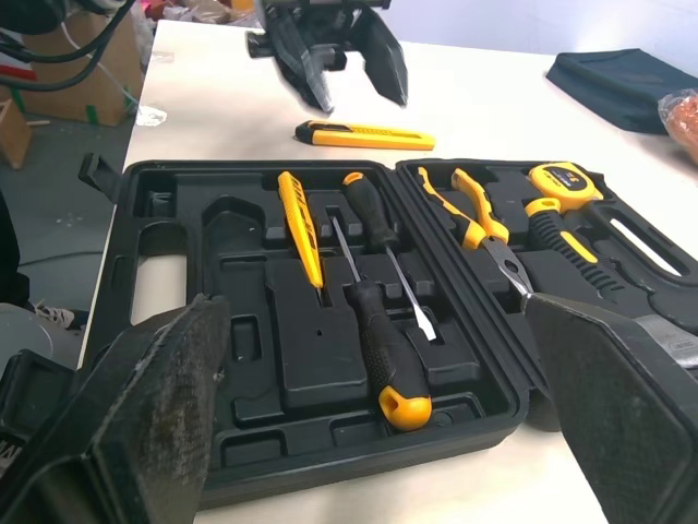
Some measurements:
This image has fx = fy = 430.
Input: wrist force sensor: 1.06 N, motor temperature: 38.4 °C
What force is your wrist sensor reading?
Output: My wrist force sensor is reading 1.06 N.
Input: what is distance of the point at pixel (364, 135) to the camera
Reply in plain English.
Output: From the look of it, the point at pixel (364, 135) is 42.5 cm from the camera.
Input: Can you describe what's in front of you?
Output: An open black tool case lies on a white table, holding yellow and black hand tools such as screwdrivers, pliers and a tape measure. Another yellow tool lies on the table behind the case, near a second gripper, and there's some dark folded fabric at the back right. Cardboard boxes and cables can be seen off to the left.
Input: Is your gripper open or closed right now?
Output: Open
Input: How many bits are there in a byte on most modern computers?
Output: Eight bits
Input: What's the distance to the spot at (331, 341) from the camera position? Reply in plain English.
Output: The scene depth at the spot at (331, 341) is 21.3 cm.
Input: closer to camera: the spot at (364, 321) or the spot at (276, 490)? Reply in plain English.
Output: Measured from the camera, the closer of the spot at (364, 321) and the spot at (276, 490) is the spot at (276, 490).
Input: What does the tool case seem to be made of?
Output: Black plastic
